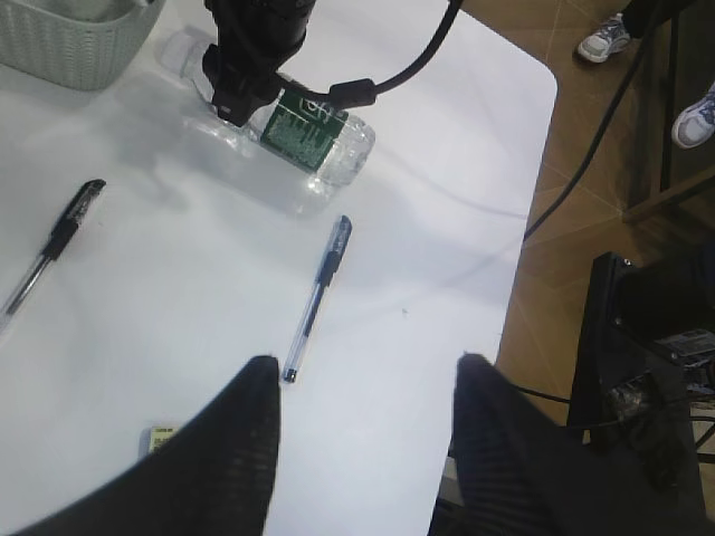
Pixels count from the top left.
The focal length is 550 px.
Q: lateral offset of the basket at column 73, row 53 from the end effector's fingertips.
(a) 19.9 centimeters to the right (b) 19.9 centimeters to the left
(b) 19.9 centimeters to the left
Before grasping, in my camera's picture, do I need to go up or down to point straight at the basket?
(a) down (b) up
(b) up
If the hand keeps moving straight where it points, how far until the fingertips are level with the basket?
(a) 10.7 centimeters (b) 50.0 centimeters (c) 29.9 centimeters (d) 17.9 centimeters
(c) 29.9 centimeters
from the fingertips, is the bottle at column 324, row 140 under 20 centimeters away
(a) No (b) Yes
(a) No
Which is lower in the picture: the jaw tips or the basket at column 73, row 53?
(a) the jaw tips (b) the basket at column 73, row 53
(a) the jaw tips
